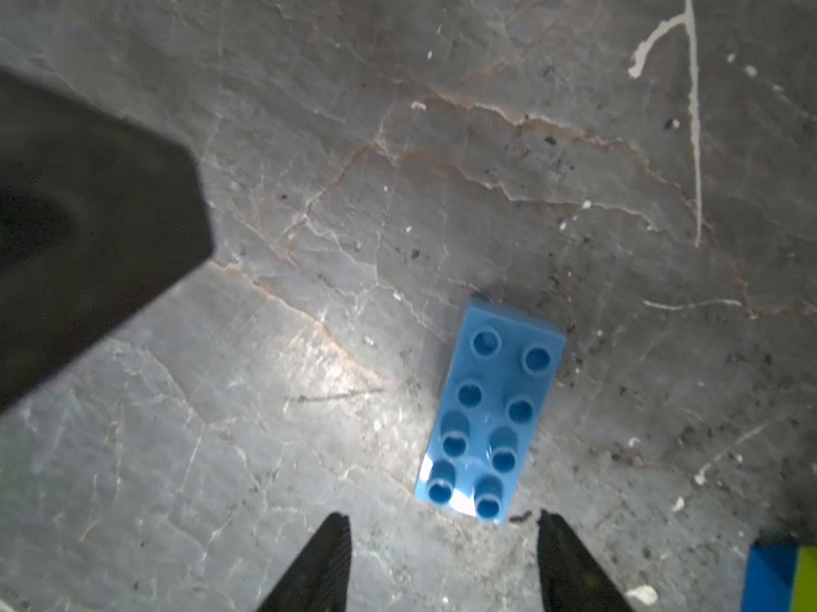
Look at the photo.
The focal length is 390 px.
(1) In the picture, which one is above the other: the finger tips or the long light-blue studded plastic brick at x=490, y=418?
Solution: the long light-blue studded plastic brick at x=490, y=418
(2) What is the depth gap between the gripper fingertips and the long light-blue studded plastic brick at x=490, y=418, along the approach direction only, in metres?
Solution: 0.031 metres
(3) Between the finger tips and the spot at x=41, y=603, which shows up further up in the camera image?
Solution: the finger tips
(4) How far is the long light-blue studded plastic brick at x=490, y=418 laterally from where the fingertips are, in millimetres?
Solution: 12 millimetres right
